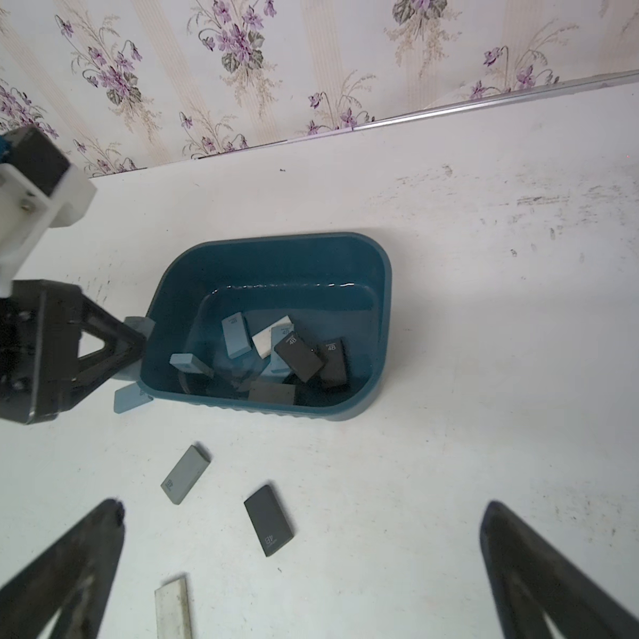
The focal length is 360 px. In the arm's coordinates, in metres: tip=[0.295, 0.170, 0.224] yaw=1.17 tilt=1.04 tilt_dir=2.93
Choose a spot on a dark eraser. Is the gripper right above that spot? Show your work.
Dark eraser: pixel (271, 526)
Spot straight below the gripper: (386, 542)
Offset right in the picture ≈ -0.090 m
Offset up in the picture ≈ 0.010 m
Picture right, in the arm's axes = (cos(yaw), sin(yaw)) = (cos(1.17), sin(1.17)) = (0.390, 0.921)
Picture up, in the arm's axes = (-sin(yaw), cos(yaw)) = (-0.921, 0.390)
Move = offset right · picture right + offset up · picture up = -0.090 · (0.390, 0.921) + 0.010 · (-0.921, 0.390) = (-0.044, -0.079) m
Goal = tip + move = (0.295, 0.170) + (-0.044, -0.079) = (0.251, 0.091) m
Distance to move = √((-0.044)² + (-0.079)²) = 0.090 m
Lined up (within 0.02 m)? 0.090 ≥ 0.02, so no
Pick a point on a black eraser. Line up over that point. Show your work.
Black eraser: pixel (335, 374)
Spot straight below the gripper: (386, 542)
Offset right in the picture ≈ -0.028 m
Offset up in the picture ≈ 0.126 m
Picture right, in the arm's axes = (cos(yaw), sin(yaw)) = (cos(1.17), sin(1.17)) = (0.390, 0.921)
Picture up, in the arm's axes = (-sin(yaw), cos(yaw)) = (-0.921, 0.390)
Move = offset right · picture right + offset up · picture up = -0.028 · (0.390, 0.921) + 0.126 · (-0.921, 0.390) = (-0.127, 0.023) m
Goal = tip + move = (0.295, 0.170) + (-0.127, 0.023) = (0.168, 0.193) m
Distance to move = √((-0.127)² + 0.023²) = 0.129 m
Lined up before the move (within 0.02 m)? 0.129 ≥ 0.02, so no
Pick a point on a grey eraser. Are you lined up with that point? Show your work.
Grey eraser: pixel (193, 462)
Spot straight below the gripper: (386, 542)
Offset right in the picture ≈ -0.172 m
Offset up in the picture ≈ 0.062 m
Picture right, in the arm's axes = (cos(yaw), sin(yaw)) = (cos(1.17), sin(1.17)) = (0.390, 0.921)
Picture up, in the arm's axes = (-sin(yaw), cos(yaw)) = (-0.921, 0.390)
Move = offset right · picture right + offset up · picture up = -0.172 · (0.390, 0.921) + 0.062 · (-0.921, 0.390) = (-0.124, -0.134) m
Goal = tip + move = (0.295, 0.170) + (-0.124, -0.134) = (0.171, 0.036) m
Distance to move = √((-0.124)² + (-0.134)²) = 0.183 m
Lined up (within 0.02 m)? 0.183 ≥ 0.02, so no
